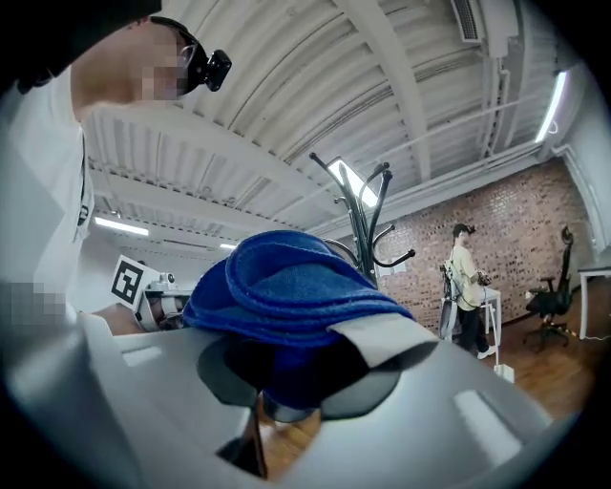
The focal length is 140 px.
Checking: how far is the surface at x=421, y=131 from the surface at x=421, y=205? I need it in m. 1.397 m
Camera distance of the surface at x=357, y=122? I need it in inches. 50.2 in
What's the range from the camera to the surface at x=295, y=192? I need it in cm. 199.4 cm
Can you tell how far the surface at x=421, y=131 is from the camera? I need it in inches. 41.8 in
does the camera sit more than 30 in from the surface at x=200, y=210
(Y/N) Y
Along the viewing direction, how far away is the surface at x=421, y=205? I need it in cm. 207.1 cm
